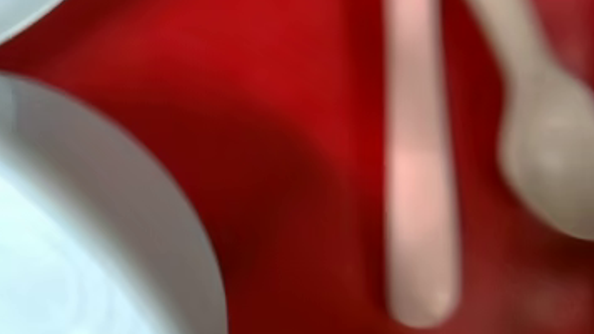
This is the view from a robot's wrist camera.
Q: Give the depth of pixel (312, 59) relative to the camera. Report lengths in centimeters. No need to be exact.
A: Maybe 16 centimeters.
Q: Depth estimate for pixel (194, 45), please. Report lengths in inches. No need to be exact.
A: It's 6 inches away.
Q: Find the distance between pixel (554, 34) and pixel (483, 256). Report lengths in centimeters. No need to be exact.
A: Just about 7 centimeters.
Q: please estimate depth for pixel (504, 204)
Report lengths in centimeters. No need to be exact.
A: Estimated at 18 centimeters.
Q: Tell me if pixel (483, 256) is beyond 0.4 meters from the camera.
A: no
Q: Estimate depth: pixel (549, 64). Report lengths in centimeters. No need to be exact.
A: 17 centimeters or so.
